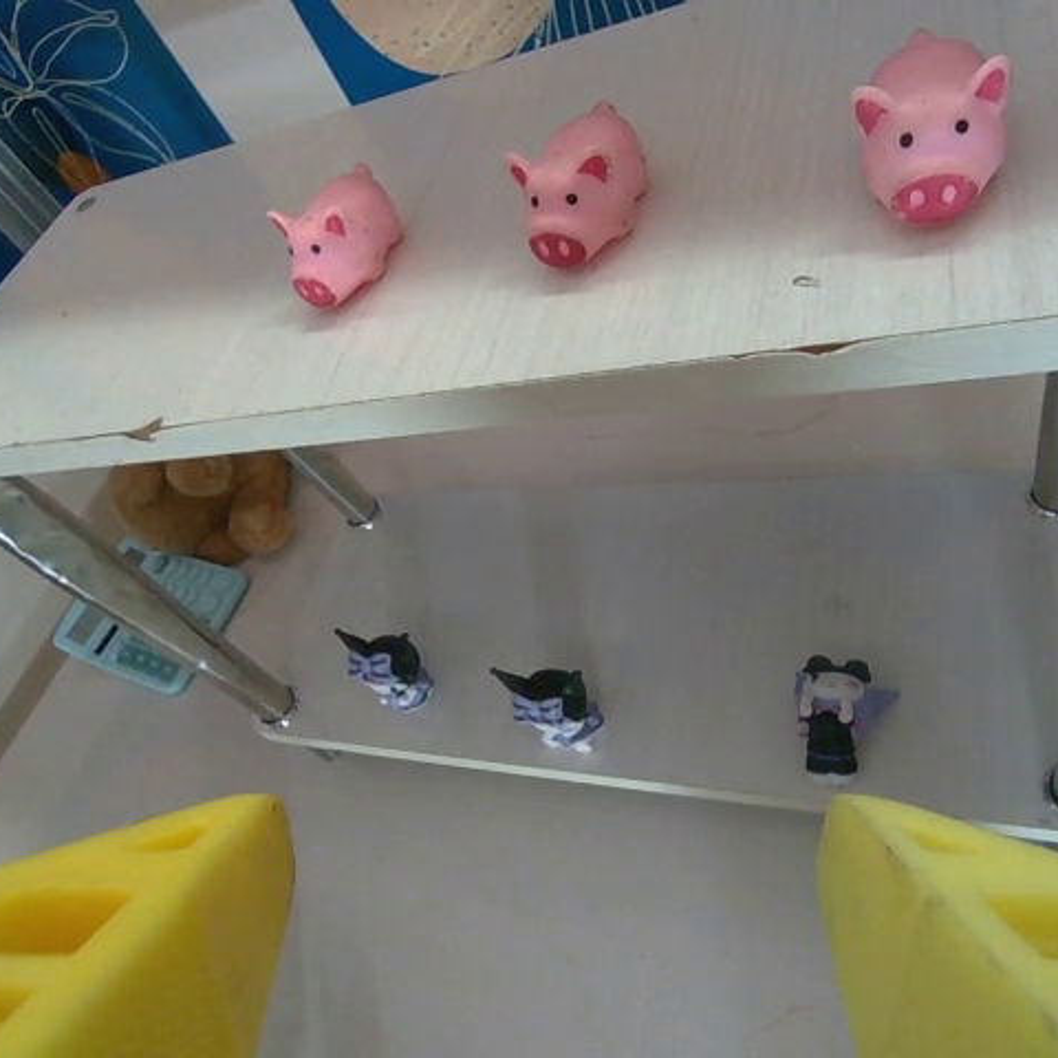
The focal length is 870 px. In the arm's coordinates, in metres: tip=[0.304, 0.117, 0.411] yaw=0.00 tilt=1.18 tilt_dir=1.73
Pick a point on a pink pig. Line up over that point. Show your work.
Pink pig: at (929, 111)
Going straight down, the gripper lands at: (677, 951)
Offset right in the picture ≈ 0.079 m
Offset up in the picture ≈ 0.156 m
Picture right, in the arm's axes = (cos(yaw), sin(yaw)) = (cos(0.00), sin(0.00)) = (1.000, 0.000)
Picture up, in the arm's axes = (-sin(yaw), cos(yaw)) = (0.000, 1.000)
Move = offset right × picture right + offset up × picture up = 0.079 × (1.000, 0.000) + 0.156 × (0.000, 1.000) = (0.079, 0.156) m
New position = tip + move = (0.304, 0.117) + (0.079, 0.156) = (0.383, 0.273) m
Distance to move = √(0.079² + 0.156²) = 0.175 m
Lined up already (within 0.02 m)? 0.175 ≥ 0.02, so no
